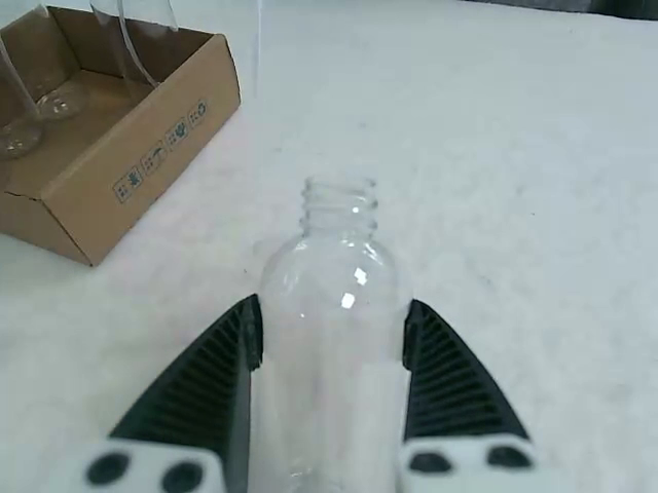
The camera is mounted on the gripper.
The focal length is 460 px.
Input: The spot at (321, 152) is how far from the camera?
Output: Around 28.5 cm.
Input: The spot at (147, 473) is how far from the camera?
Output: Around 7.0 cm.
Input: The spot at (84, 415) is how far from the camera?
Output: Around 19.4 cm.
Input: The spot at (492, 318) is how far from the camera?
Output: Around 21.0 cm.
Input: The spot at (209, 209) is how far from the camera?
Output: Around 26.0 cm.
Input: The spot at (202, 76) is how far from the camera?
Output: Around 26.7 cm.
